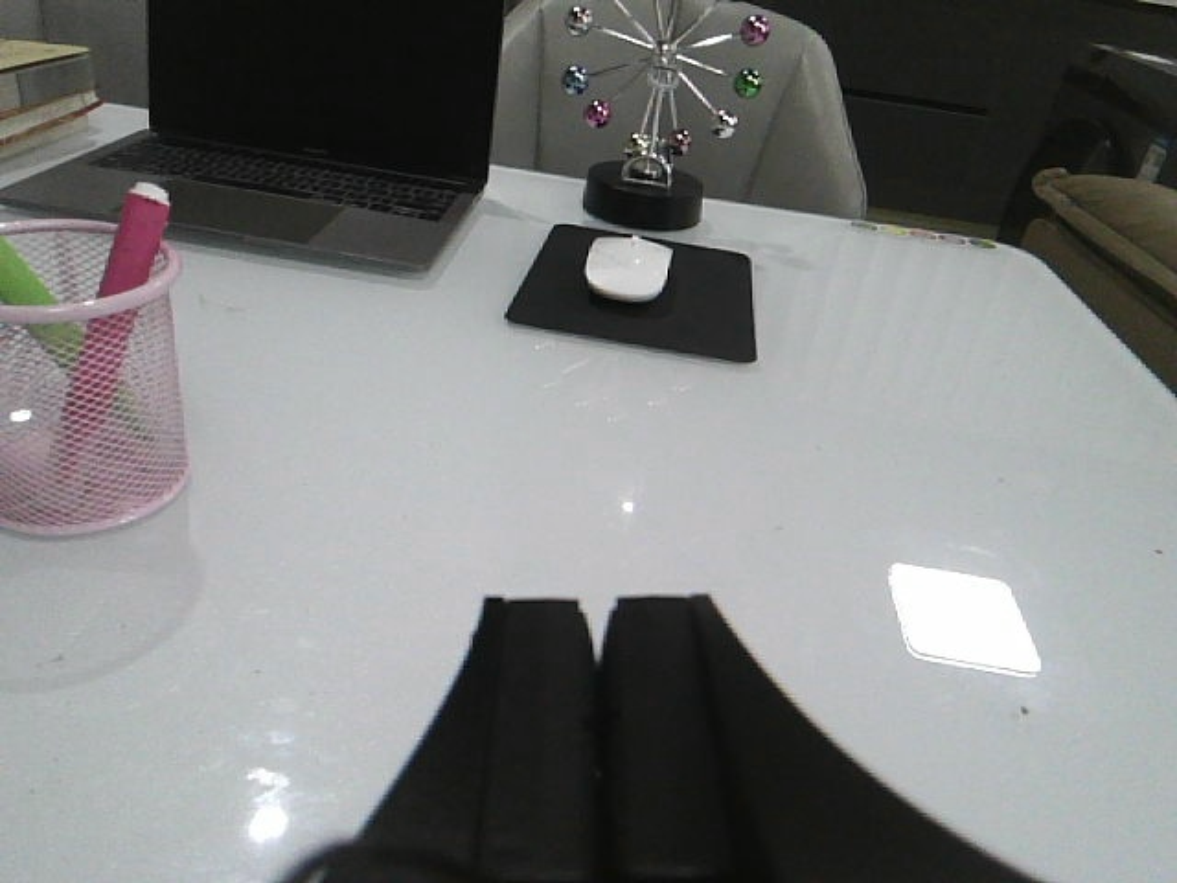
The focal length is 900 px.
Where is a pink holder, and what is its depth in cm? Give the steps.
Pixel: (92, 458)
Edge pixels: (94, 221), (94, 530)
Size in pixels = 530 - 221 = 309 px
True size ≈ 12.6 cm
Depth = focal length × true size / size in pixels = 900 × 12.6 / 309 = 36.7 cm
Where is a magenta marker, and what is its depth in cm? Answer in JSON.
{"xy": [144, 206], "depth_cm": 35.3}
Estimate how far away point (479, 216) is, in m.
0.745
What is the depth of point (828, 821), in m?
0.076
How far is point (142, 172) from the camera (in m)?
0.697
